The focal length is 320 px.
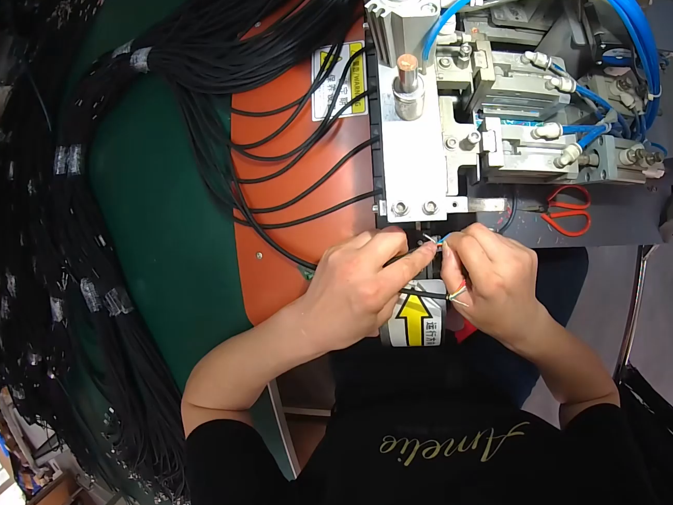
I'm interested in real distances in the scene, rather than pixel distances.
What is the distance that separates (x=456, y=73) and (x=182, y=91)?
0.309 m

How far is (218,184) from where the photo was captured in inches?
12.95

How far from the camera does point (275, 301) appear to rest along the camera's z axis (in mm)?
328

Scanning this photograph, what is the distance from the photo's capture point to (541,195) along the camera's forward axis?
35.6 centimetres

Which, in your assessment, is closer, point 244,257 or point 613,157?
point 613,157

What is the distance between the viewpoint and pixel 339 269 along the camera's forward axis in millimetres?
234

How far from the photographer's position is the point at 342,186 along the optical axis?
294 millimetres

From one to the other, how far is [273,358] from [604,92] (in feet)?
1.307

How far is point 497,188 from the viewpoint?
376mm

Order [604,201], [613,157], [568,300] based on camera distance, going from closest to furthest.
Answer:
[613,157] → [604,201] → [568,300]

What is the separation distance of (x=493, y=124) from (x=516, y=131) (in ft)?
0.100

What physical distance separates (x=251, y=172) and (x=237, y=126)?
0.057 meters

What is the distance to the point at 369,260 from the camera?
23.1cm

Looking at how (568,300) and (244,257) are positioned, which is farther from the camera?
(568,300)

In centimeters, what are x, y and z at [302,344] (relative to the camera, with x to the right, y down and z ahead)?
(-3.0, 7.6, 25.7)

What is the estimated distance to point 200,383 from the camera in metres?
0.294

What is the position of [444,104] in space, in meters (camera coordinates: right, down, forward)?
(0.083, -0.121, 0.227)

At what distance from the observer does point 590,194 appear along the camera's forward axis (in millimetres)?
334

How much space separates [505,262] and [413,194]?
0.095 metres

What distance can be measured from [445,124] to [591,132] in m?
0.134

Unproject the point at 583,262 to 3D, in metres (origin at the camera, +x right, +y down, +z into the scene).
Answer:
(0.490, 0.015, 0.497)

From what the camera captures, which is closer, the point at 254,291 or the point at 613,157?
the point at 613,157

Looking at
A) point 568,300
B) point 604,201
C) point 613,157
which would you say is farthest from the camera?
point 568,300
